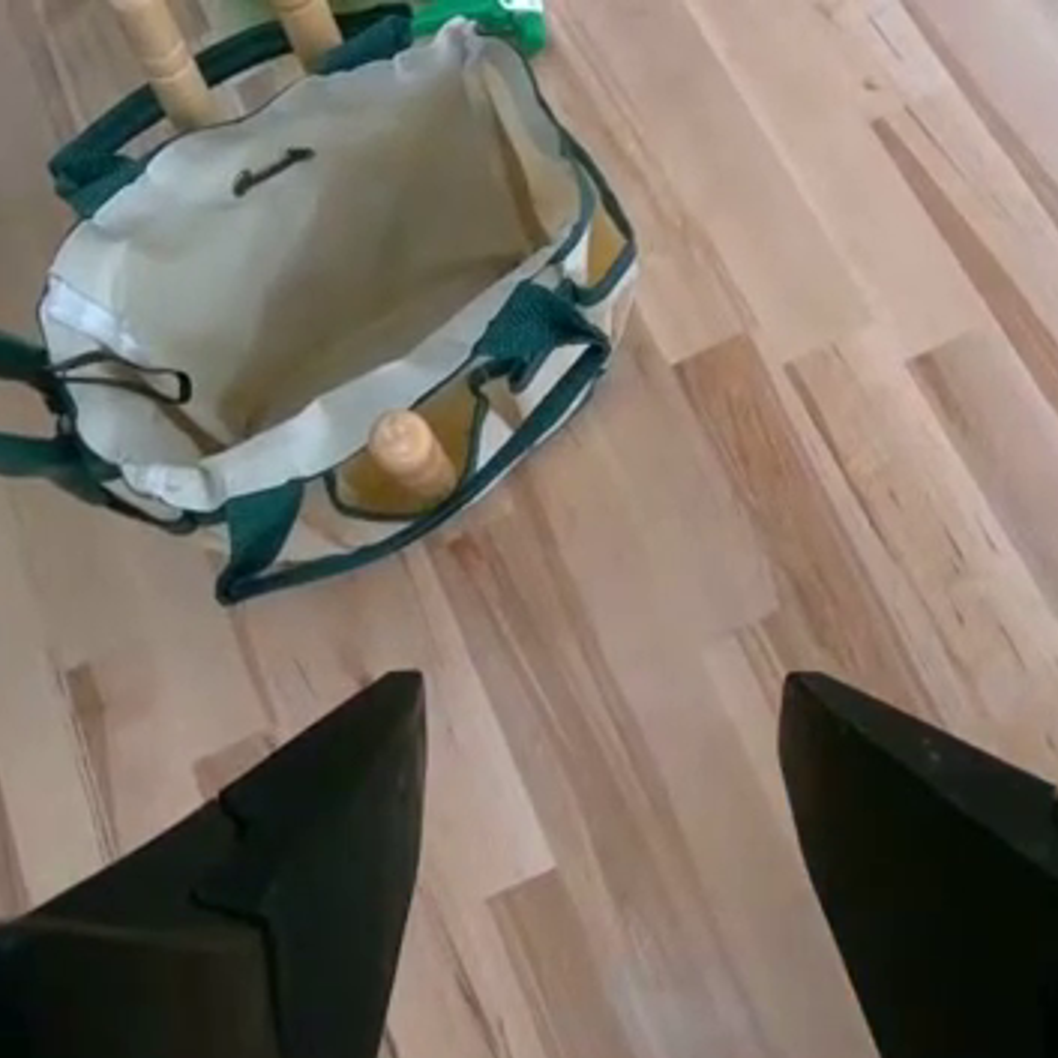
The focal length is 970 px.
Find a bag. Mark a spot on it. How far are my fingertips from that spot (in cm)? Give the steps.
Where the fingertips would meet: at (623, 705), depth ≈ 10.9 cm
Bag: at (352, 259), depth ≈ 41.3 cm
Ahead = object depth - fingertip depth = 41.3 - 10.9 = 30.4 cm
Right of the fingertips ≈ -8.6 cm
Down from the fingertips ≈ -13.9 cm
Distance = sqrt(ahead^2 + right^2 + down^2) = sqrt(30.4^2 + (-8.6)^2 + (-13.9)^2) = 34.5 cm
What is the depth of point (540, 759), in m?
0.404
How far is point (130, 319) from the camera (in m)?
0.347
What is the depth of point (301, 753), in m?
0.082
